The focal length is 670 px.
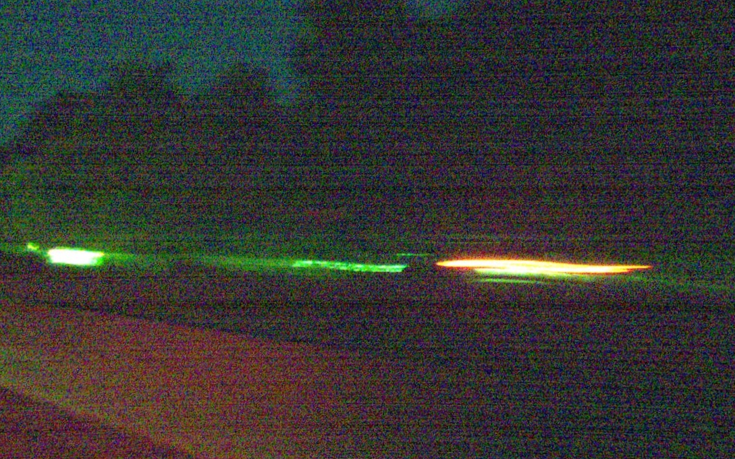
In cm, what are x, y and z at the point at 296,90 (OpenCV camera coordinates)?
(-434, -817, 4060)

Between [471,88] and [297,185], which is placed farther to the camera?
[297,185]

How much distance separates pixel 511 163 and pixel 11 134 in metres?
62.1

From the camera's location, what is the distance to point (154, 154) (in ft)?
169

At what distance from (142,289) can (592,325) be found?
5.68 m

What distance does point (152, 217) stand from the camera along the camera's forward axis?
48.0m

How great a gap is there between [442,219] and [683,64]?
11.7 meters

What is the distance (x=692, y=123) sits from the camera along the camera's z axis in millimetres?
24385

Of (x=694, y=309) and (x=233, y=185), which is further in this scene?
(x=233, y=185)

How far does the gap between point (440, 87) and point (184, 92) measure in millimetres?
32388

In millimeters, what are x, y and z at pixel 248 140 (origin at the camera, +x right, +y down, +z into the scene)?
(-8382, -6111, 46980)

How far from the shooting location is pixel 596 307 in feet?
10.5

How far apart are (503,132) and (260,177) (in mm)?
17425

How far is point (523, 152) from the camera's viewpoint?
29.3 meters

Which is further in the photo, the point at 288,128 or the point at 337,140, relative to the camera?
the point at 288,128

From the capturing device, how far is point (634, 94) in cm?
2700

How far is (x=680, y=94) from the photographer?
24310 mm

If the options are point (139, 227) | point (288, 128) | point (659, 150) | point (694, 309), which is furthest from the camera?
point (139, 227)

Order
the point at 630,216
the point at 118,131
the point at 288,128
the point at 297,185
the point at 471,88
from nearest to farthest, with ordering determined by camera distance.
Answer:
the point at 630,216 < the point at 471,88 < the point at 297,185 < the point at 288,128 < the point at 118,131

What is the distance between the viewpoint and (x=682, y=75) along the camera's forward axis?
85.1 ft

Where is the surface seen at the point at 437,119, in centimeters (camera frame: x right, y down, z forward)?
(378, -580, 3649)

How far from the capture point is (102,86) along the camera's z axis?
57663mm

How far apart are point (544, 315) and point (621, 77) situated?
27141mm
